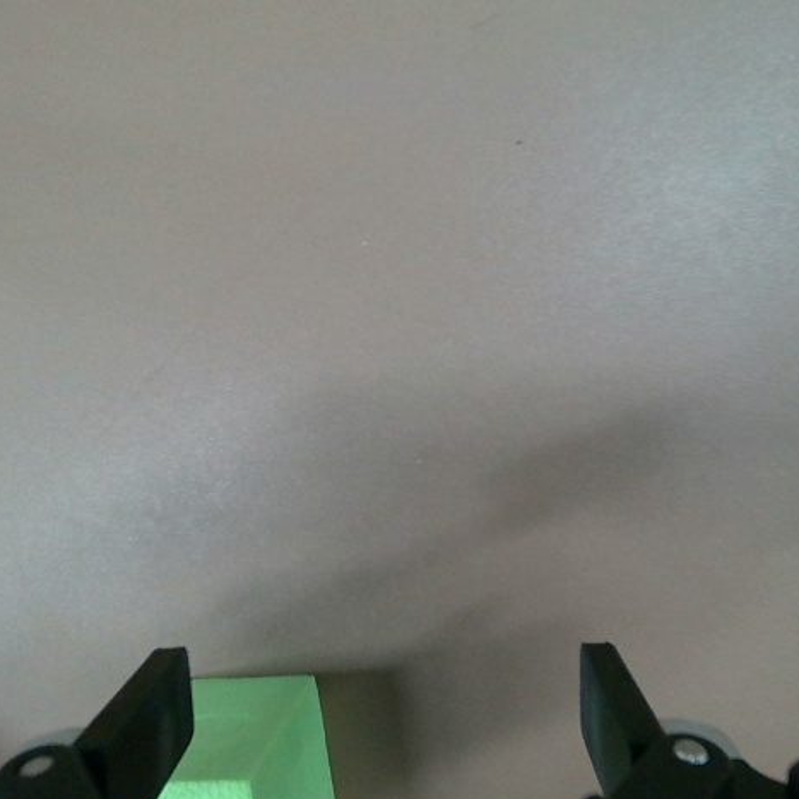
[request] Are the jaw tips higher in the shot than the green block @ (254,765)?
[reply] yes
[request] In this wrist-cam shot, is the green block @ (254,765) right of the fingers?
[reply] no
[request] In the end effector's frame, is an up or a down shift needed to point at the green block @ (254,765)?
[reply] down
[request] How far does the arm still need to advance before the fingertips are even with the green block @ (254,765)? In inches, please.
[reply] around 1.5 inches
